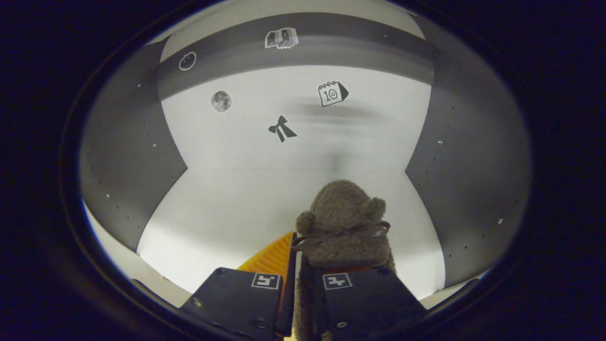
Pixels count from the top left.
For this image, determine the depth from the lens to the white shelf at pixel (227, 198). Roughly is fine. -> The depth is 22 cm.
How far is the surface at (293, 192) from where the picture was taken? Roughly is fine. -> That's 23 cm.
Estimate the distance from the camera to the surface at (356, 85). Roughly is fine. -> The surface at (356, 85) sits about 17 cm away.
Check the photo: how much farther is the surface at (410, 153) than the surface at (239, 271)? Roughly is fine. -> 17 cm behind.
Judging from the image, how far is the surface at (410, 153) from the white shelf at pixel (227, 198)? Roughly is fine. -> approx 34 cm
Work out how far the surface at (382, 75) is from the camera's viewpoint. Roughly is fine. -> It's roughly 15 cm from the lens.
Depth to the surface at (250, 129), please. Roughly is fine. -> 22 cm from the camera.
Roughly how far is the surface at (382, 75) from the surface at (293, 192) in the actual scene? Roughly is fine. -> Best guess: 25 cm.
